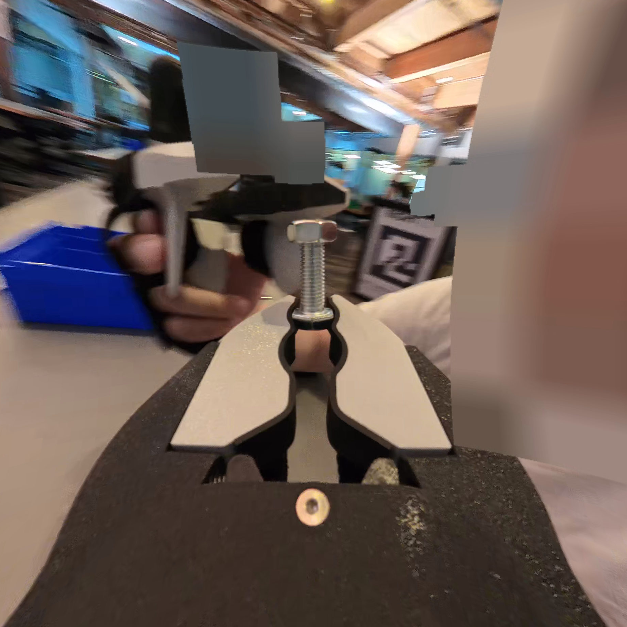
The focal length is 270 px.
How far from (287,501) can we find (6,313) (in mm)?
586

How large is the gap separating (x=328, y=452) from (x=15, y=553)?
287 millimetres

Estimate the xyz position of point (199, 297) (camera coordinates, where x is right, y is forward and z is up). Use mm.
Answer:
(-72, 174, 10)

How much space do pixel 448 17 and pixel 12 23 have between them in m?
6.35

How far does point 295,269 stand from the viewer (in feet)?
0.52

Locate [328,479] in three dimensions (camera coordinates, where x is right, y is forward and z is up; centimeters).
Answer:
(1.8, 32.5, -19.7)

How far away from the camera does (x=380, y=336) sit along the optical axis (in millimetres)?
100

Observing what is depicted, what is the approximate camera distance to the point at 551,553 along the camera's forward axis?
0.05m

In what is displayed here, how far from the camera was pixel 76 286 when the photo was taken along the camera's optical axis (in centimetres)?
39.6

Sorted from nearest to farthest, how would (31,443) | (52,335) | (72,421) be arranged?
(31,443)
(72,421)
(52,335)

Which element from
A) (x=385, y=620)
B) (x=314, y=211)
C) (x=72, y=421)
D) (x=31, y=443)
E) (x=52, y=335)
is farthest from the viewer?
(x=52, y=335)

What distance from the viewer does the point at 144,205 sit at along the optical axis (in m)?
0.14

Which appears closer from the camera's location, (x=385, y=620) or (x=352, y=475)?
(x=385, y=620)

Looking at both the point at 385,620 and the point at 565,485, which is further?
the point at 565,485

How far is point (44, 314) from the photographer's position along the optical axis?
0.41 metres

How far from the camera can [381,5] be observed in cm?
356.7

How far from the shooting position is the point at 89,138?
430.9cm

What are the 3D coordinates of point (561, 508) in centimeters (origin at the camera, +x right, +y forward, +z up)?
(21.4, 23.5, -16.8)

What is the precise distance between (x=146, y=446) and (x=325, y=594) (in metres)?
0.05

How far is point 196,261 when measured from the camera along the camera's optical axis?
0.17 m

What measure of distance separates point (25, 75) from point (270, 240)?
7179 mm

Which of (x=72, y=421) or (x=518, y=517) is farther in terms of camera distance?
(x=72, y=421)

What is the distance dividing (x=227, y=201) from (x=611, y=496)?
1.155 ft
